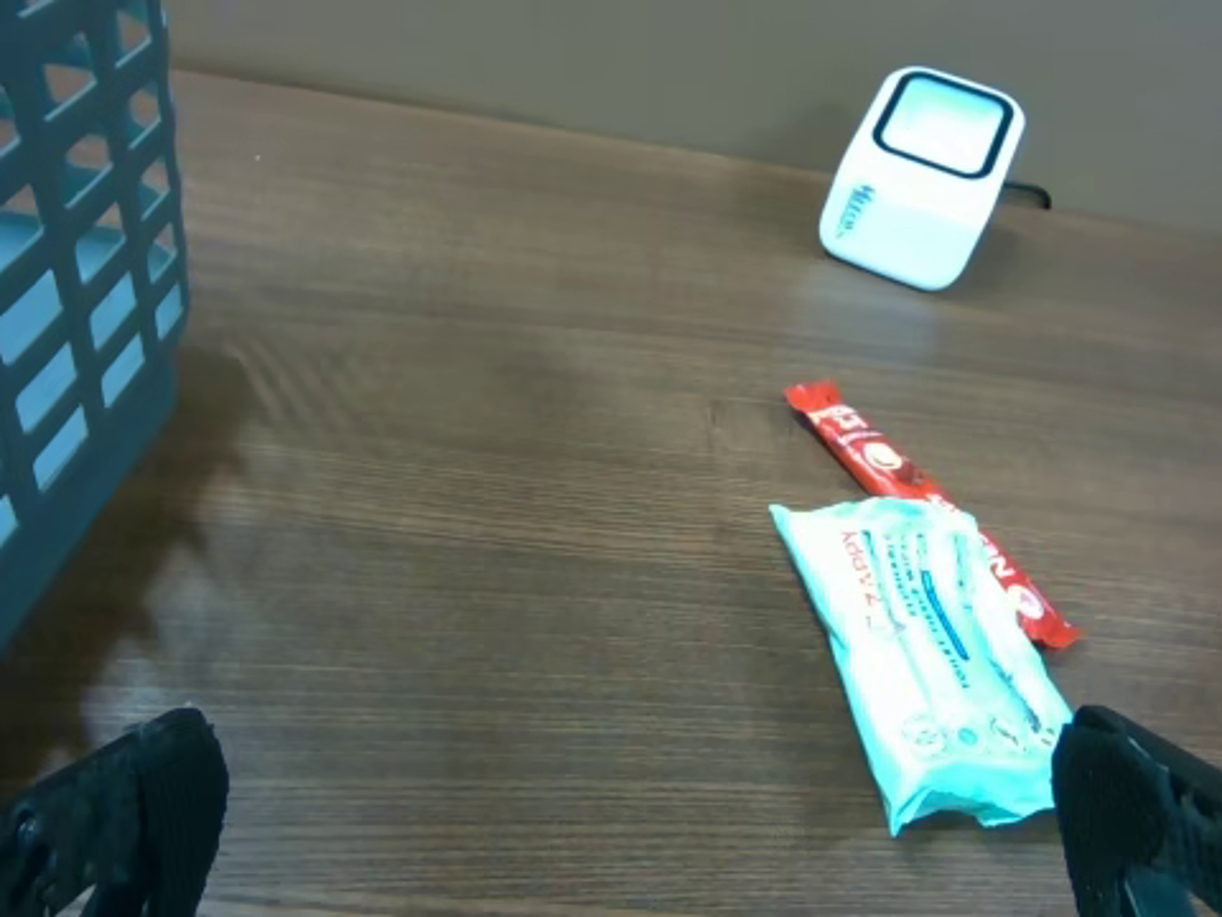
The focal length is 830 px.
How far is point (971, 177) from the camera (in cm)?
47.1
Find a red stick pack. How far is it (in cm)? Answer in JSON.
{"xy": [887, 472], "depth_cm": 35.0}
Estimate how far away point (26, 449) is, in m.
0.212
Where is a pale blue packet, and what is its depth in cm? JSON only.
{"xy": [961, 711], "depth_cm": 25.3}
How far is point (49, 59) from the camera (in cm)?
19.3
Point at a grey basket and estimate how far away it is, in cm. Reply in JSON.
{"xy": [11, 266], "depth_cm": 19.0}
